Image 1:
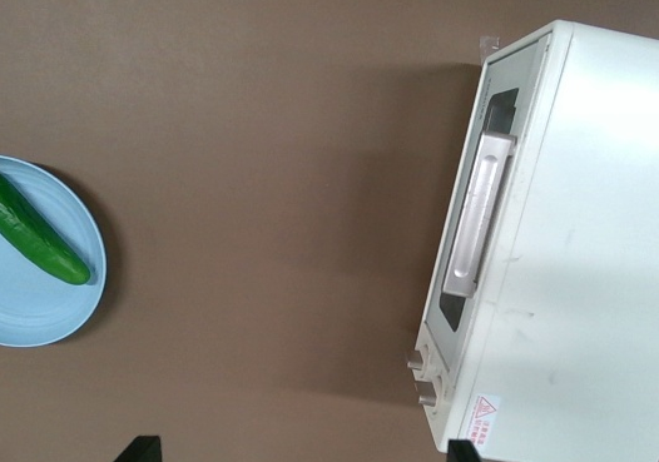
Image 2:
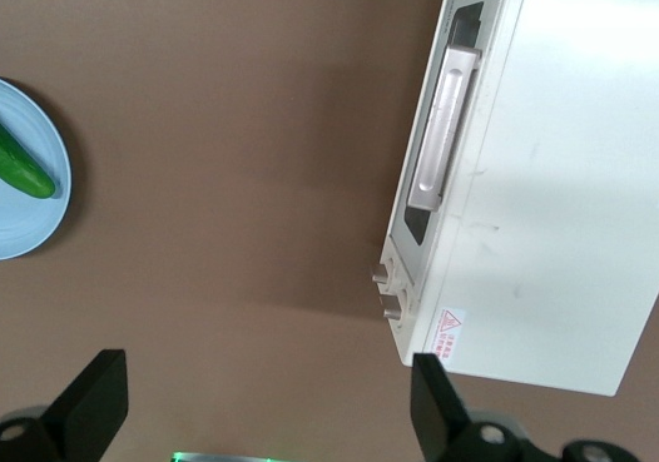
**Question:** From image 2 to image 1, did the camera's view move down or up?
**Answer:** up

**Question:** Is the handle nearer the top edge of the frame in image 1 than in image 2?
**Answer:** no

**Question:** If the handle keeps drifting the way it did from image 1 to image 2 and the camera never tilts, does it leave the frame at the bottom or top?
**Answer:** top

